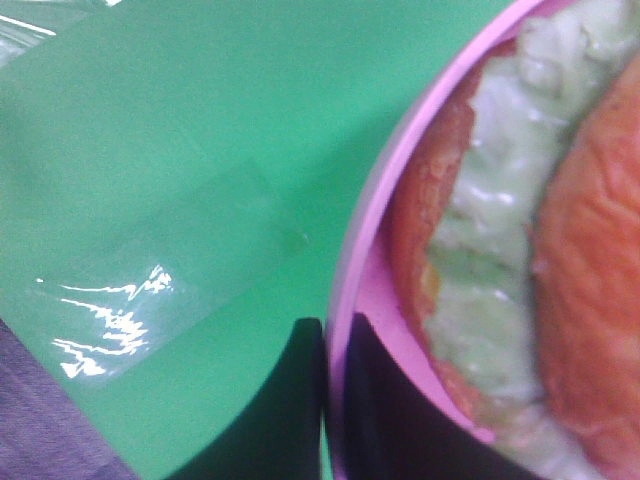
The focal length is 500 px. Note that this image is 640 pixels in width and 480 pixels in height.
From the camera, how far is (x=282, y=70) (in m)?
0.247

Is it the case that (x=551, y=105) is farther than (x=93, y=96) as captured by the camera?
No

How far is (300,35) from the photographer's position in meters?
0.248

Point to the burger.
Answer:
(590, 251)

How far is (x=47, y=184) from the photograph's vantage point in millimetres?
213

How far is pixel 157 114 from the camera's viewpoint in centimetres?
22.7

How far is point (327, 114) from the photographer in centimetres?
26.1

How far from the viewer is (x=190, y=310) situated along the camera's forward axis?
0.248m

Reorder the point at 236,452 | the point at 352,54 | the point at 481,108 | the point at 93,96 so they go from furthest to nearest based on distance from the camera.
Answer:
the point at 352,54, the point at 93,96, the point at 481,108, the point at 236,452

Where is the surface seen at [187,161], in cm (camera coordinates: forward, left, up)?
(23.5, 6.2, 2.8)

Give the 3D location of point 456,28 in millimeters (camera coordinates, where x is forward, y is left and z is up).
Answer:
(285, -77, 109)

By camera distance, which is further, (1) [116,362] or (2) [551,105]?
(1) [116,362]

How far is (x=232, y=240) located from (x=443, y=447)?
0.194 metres

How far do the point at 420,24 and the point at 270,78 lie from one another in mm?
92

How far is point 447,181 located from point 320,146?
0.165 metres

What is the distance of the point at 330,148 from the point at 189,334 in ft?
0.392

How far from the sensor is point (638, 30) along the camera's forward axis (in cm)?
10.1

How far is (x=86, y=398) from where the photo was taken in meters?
0.234
